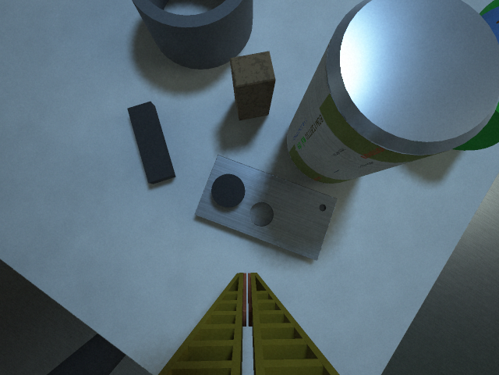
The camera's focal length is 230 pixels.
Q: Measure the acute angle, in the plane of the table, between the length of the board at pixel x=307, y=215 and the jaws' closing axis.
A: 21°
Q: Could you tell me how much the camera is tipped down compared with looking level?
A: 84°
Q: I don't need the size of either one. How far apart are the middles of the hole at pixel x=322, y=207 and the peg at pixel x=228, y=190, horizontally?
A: 78 millimetres
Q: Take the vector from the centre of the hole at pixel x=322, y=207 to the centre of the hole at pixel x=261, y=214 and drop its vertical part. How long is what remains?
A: 50 millimetres
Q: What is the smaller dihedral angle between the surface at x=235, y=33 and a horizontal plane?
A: 90°
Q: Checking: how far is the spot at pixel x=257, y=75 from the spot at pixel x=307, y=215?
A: 111 millimetres
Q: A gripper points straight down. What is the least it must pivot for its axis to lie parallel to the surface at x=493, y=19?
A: 31°
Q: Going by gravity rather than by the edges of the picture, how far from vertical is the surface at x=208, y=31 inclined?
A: 0°
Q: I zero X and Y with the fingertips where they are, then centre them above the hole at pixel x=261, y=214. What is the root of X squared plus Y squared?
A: 44 millimetres
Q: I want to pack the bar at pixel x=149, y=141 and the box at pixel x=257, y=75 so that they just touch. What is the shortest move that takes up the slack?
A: 67 millimetres
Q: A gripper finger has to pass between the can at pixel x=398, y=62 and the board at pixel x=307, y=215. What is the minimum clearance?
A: 8 millimetres
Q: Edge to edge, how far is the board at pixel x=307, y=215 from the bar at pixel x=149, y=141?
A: 29 millimetres
